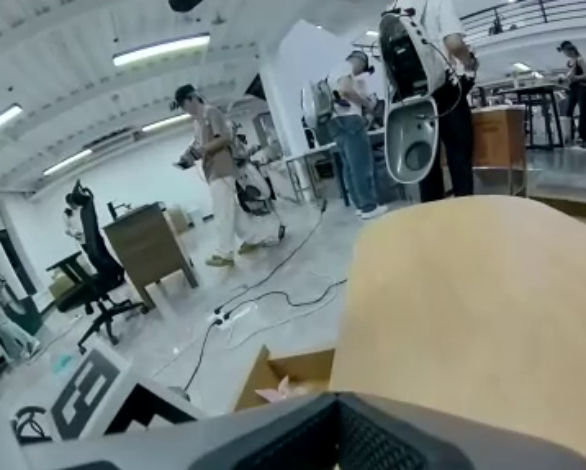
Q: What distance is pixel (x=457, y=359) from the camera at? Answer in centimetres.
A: About 19.3 cm.
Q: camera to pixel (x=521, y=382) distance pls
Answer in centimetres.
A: About 13.7 cm.
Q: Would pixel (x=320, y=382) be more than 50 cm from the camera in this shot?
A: No.
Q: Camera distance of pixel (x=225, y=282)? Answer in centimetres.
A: About 193.9 cm.
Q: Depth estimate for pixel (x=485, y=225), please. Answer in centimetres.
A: About 43.8 cm.
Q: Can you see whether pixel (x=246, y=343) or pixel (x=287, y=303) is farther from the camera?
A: Pixel (x=287, y=303).
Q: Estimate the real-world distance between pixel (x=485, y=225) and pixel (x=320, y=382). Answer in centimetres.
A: About 46.7 cm.
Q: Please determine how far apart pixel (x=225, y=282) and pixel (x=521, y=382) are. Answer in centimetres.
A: About 196.4 cm.
